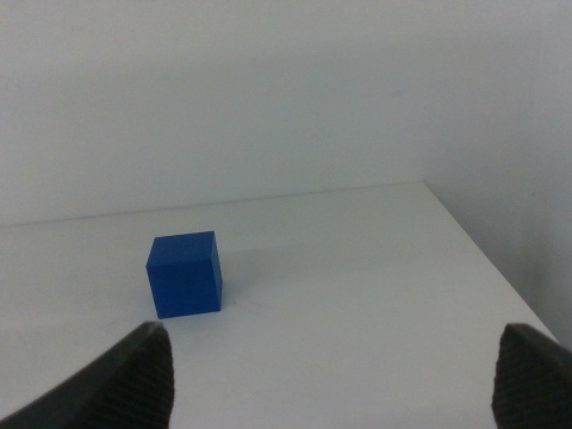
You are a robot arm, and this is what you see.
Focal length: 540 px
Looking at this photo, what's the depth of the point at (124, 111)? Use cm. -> 61.7
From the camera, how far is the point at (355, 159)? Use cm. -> 66.0
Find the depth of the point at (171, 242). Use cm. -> 46.2
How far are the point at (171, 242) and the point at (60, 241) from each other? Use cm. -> 20.9
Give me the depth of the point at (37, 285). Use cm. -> 52.1
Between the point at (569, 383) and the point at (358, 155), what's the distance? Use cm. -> 58.1
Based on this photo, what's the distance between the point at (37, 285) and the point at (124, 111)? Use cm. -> 21.5
